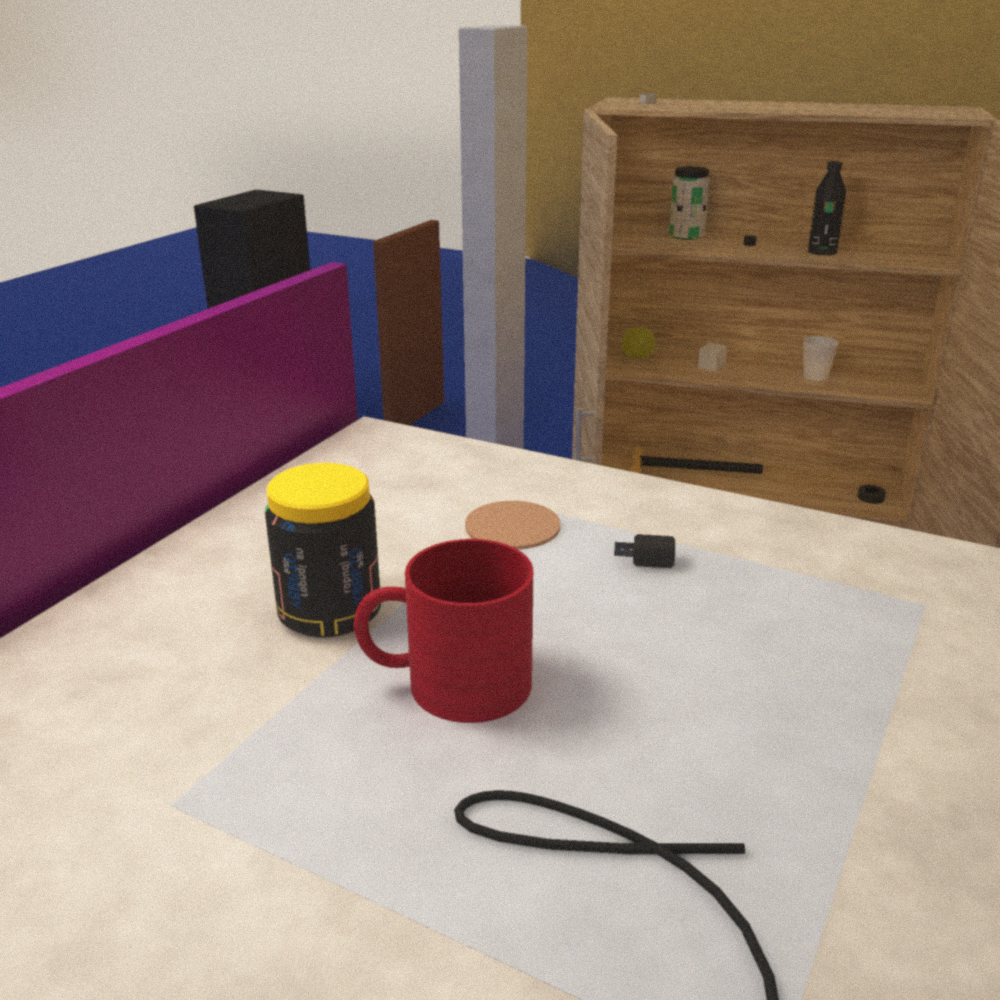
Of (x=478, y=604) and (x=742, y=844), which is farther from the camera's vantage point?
(x=478, y=604)

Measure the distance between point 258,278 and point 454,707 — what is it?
2.895m

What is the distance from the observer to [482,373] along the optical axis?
2.993 m

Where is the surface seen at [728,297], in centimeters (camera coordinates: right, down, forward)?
(54.0, -47.8, 239.2)

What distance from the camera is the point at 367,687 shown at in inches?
28.60

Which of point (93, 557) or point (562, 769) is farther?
point (93, 557)

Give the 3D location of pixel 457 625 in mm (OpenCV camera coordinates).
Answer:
(-28, 81, 655)

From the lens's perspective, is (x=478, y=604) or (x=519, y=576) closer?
(x=478, y=604)

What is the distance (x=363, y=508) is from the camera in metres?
0.757

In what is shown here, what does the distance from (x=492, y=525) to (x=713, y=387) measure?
56.84 inches

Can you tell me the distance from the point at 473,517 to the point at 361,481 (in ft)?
0.665

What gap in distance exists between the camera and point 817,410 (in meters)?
2.455

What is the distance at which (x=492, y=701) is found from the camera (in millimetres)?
687

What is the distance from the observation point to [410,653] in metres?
0.701

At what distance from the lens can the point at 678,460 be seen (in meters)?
2.523

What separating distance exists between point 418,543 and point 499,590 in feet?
0.634

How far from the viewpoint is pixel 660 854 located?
583 millimetres

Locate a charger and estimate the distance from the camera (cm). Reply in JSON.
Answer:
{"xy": [649, 550], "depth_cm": 86.1}

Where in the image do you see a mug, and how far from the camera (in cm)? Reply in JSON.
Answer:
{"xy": [462, 640], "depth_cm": 66.0}
